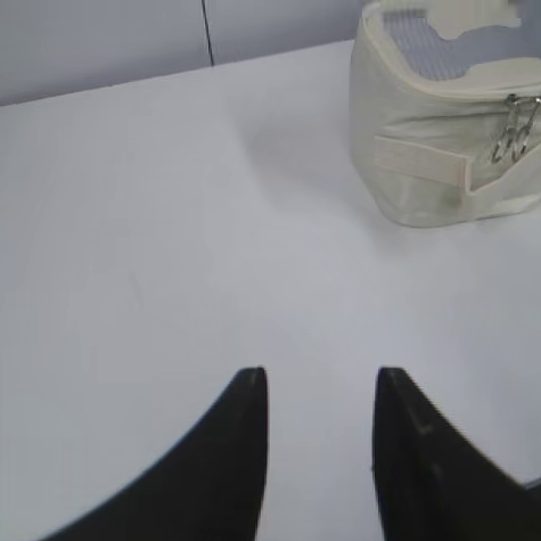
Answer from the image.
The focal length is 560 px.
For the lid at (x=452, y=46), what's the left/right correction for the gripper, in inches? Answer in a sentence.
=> The off-center distance of the lid at (x=452, y=46) from the gripper centerline is 4 in right.
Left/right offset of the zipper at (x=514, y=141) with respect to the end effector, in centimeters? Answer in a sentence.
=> The off-center distance of the zipper at (x=514, y=141) from the gripper centerline is 15 cm right.
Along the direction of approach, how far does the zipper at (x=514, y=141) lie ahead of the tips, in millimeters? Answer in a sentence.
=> The remaining forward travel before the fingers are even with the zipper at (x=514, y=141) is 320 mm.
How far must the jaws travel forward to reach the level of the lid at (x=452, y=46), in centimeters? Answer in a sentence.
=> The axial distance from the jaws to the lid at (x=452, y=46) is 35 cm.
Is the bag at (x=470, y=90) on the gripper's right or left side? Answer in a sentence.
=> Relative to my fingers, the bag at (x=470, y=90) is on my right.
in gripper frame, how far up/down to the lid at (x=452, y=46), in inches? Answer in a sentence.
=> The gripper's vertical error to the lid at (x=452, y=46), expressed in its own frame, is 3 in up.
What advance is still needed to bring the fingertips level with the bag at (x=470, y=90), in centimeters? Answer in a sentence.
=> Along where the gripper points, the separation between its tips and the bag at (x=470, y=90) is 29 cm.
